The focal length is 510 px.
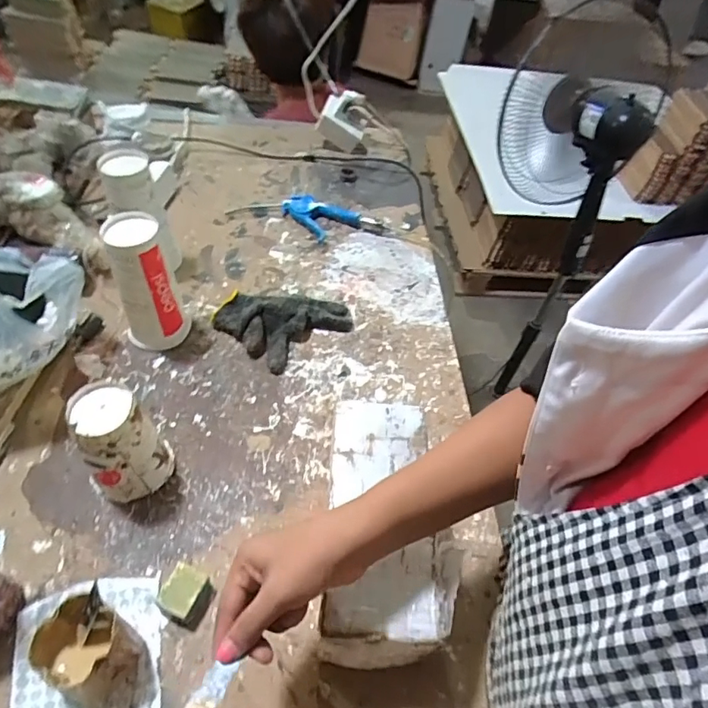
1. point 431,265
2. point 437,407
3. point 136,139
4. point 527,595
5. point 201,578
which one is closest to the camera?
point 527,595

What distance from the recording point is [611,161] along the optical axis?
109.1 centimetres

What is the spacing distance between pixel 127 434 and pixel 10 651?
0.21m

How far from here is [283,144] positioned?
106.9 cm

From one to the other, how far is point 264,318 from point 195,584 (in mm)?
346

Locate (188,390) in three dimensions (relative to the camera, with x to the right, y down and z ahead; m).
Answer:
(-0.214, 0.048, 0.651)

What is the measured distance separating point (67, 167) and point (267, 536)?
86.2cm

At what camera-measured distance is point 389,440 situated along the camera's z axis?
49.3 cm

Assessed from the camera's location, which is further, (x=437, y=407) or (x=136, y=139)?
(x=136, y=139)

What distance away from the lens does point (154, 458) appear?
0.54 m

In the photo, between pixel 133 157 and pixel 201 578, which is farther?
pixel 133 157

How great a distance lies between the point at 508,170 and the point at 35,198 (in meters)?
0.97

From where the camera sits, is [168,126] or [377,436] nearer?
[377,436]

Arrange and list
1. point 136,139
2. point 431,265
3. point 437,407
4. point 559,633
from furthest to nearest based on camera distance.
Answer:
point 136,139 > point 431,265 > point 437,407 > point 559,633

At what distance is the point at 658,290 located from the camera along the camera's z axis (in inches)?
10.16

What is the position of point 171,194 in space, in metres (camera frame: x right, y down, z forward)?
(-0.330, -0.288, 0.918)

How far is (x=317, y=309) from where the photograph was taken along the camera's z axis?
2.367ft

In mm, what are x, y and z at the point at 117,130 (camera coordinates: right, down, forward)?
(-471, -446, 1014)

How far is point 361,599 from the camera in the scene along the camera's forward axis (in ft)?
1.31

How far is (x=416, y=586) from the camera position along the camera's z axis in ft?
1.34

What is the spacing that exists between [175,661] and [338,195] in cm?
77.8

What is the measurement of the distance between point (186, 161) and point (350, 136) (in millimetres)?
335

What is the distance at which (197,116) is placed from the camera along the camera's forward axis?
3.738 feet
